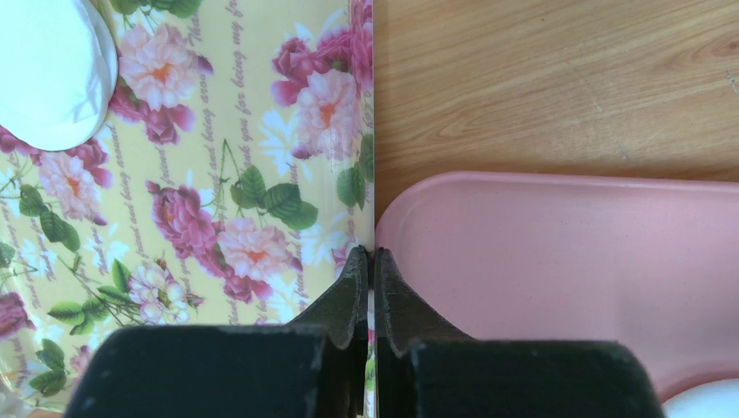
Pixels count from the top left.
The distance from the camera to the spot at pixel (149, 213) is 16.5 centimetres.
The distance from the camera to the spot at pixel (377, 70) is 13.9 centimetres.
The distance from the camera to the spot at pixel (274, 277) is 17.1 centimetres.
The distance from the camera to the spot at pixel (131, 281) is 17.9 centimetres.
The distance from the camera to the spot at pixel (646, 286) is 14.7 centimetres.
The distance from the camera to the spot at pixel (176, 135) is 15.5 centimetres.
